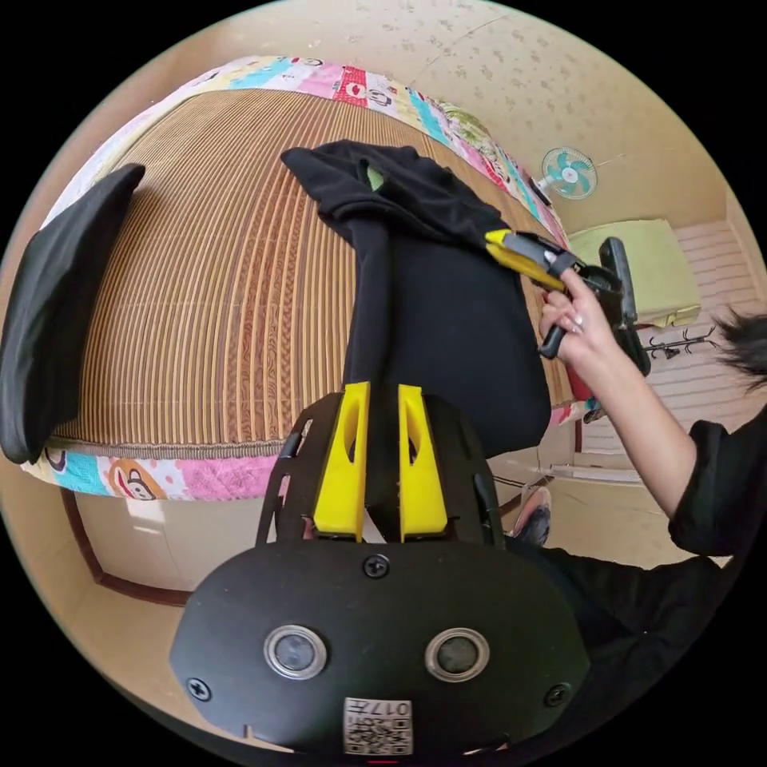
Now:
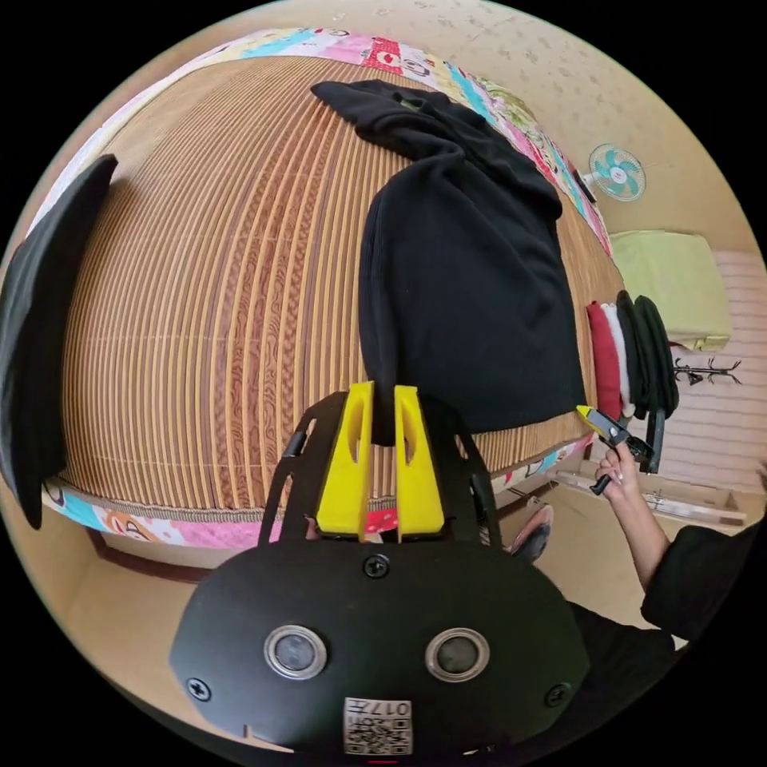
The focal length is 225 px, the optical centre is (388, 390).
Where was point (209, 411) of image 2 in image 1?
[224, 356]
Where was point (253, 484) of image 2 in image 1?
[256, 418]
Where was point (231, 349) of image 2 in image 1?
[244, 312]
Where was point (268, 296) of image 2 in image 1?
[272, 277]
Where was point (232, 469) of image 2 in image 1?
[238, 405]
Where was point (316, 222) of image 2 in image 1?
[304, 229]
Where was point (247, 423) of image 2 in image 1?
[254, 365]
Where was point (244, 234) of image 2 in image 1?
[252, 236]
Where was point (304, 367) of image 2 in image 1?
[299, 325]
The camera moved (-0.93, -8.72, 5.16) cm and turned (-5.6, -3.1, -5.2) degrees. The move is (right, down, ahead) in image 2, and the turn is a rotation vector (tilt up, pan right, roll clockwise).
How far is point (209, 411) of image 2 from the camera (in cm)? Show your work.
Match in image 1: (224, 356)
Lens distortion: too large to triangulate
Estimated depth ~ 15.1 cm
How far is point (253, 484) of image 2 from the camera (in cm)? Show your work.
Match in image 1: (256, 418)
Lens distortion: too large to triangulate
Estimated depth ~ 16.7 cm
